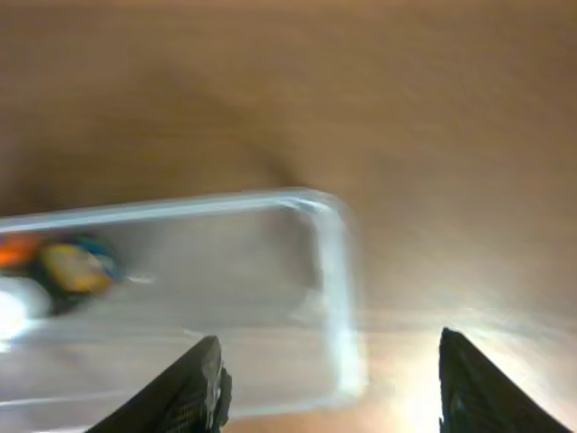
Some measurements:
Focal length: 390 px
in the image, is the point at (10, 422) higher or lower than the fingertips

Lower.

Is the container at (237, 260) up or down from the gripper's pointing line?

Down.

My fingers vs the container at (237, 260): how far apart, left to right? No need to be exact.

Left by 7 centimetres.

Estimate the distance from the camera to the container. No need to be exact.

32 centimetres.

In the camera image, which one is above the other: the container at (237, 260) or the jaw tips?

The container at (237, 260).

